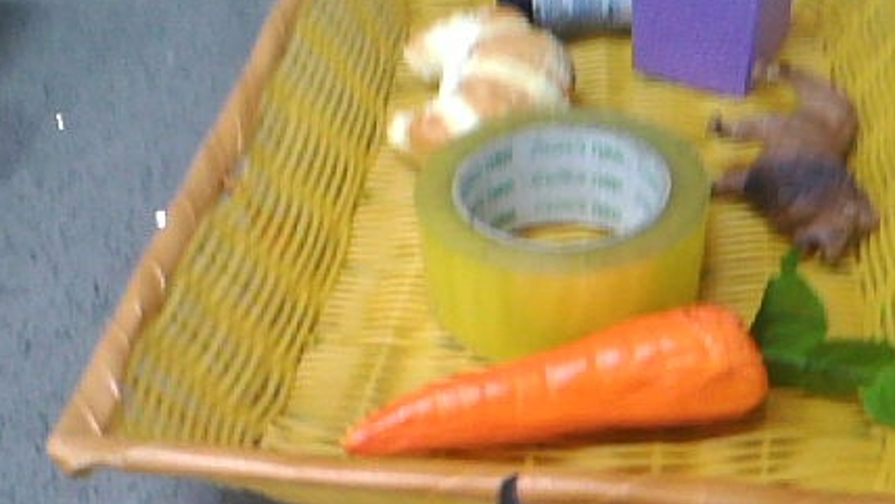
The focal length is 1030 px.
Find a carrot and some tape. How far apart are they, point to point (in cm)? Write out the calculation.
Carrot: pixel (680, 364), depth ≈ 33.1 cm
Tape: pixel (559, 218), depth ≈ 43.7 cm
Difference across the image ≈ 6.4 cm
Depth difference = 43.7 - 33.1 = 10.6 cm
Distance = sqrt(difference across the image^2 + depth difference^2) = sqrt(6.4^2 + 10.6^2) = 12.4 cm
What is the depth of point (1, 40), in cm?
59.4
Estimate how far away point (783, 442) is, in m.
0.349
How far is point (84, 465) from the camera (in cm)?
28.3
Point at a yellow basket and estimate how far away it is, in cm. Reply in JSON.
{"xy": [272, 318], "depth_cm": 38.1}
